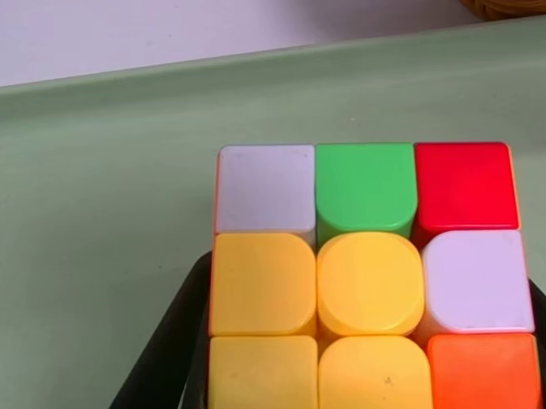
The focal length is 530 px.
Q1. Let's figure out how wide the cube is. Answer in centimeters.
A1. 2.0

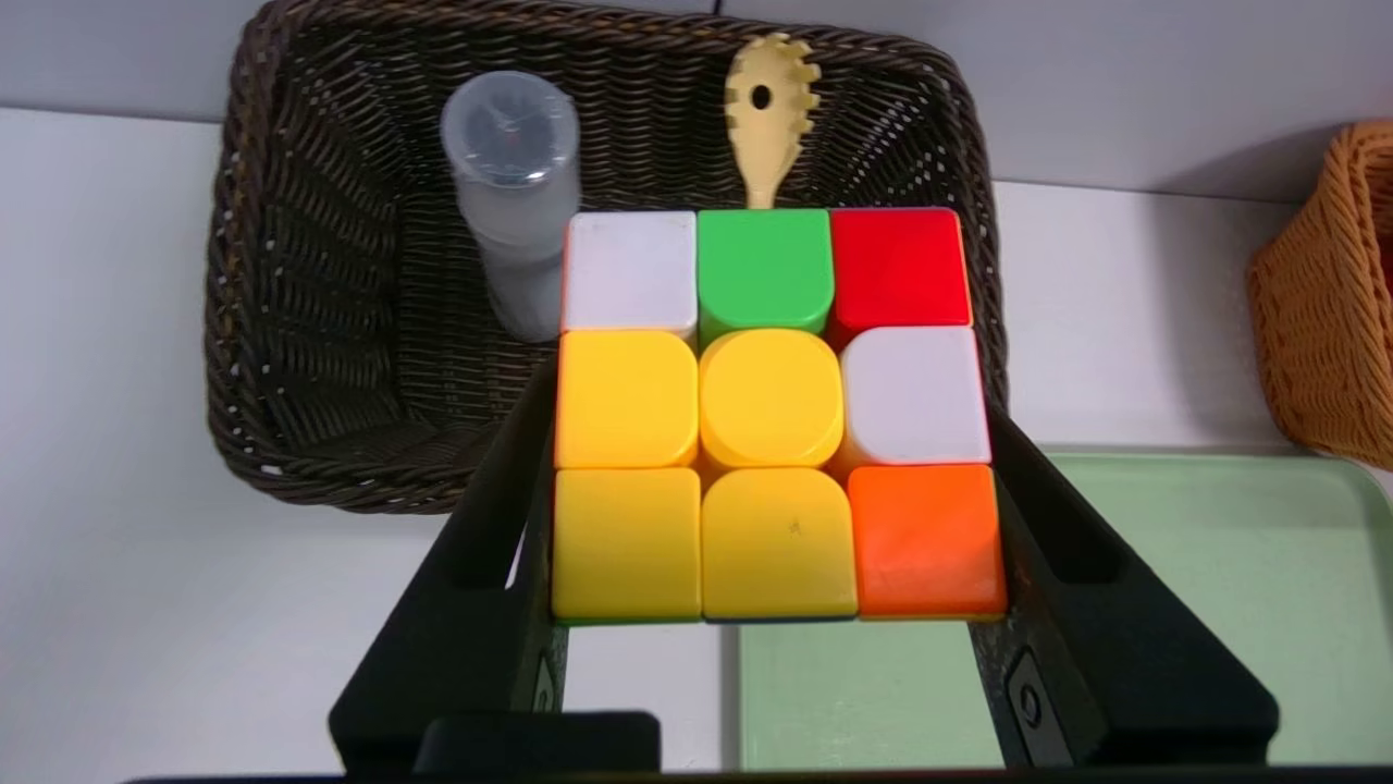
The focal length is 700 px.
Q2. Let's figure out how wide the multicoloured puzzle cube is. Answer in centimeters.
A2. 6.1

